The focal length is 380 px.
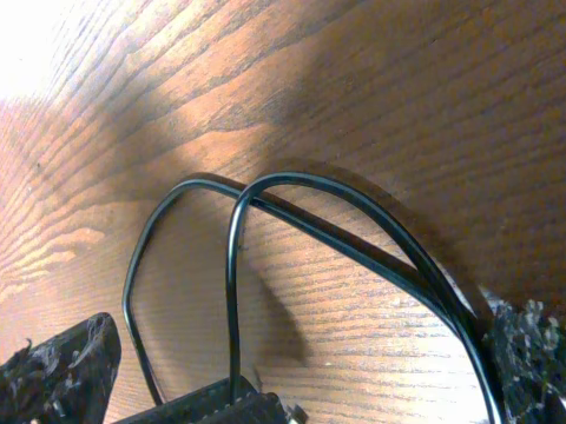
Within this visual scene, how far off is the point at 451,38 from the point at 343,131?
0.037m

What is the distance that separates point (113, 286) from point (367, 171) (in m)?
0.201

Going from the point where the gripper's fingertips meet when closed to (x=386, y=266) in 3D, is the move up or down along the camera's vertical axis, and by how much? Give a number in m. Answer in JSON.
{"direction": "up", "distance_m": 0.018}

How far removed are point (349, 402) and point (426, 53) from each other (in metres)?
0.113

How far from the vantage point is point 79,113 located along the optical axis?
23.0 centimetres

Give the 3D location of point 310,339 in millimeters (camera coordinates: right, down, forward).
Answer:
(10, 46, 139)

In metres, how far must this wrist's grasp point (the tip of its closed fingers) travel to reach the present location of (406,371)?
0.040

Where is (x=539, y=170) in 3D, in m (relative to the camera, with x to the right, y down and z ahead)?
(0.056, -0.009, 0.080)

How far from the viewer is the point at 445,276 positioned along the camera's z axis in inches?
3.92

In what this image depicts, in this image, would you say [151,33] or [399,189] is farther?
[151,33]

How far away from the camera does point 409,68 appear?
0.310ft

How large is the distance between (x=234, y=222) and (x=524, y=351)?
0.338ft

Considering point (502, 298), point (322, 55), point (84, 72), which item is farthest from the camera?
point (84, 72)

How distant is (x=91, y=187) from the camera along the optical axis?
0.789 ft

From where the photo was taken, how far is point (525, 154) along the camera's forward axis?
0.267 feet

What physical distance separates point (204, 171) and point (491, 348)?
11.9 centimetres

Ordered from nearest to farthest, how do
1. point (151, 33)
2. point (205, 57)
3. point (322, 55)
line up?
1. point (322, 55)
2. point (205, 57)
3. point (151, 33)

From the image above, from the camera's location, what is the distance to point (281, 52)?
0.121 m

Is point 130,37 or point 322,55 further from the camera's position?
point 130,37

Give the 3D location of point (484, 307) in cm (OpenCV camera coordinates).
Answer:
(5.1, 2.4, 9.4)

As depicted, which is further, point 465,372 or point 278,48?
point 278,48

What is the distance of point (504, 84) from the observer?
3.21 inches

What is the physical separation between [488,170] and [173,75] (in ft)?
0.419

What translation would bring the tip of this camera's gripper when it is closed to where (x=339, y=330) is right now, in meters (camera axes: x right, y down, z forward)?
(0.014, 0.006, 0.033)

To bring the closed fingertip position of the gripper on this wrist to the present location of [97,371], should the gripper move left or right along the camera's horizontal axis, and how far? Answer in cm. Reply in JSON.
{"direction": "left", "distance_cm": 4.4}

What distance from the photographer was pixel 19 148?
1.060ft

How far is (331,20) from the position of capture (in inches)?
4.19
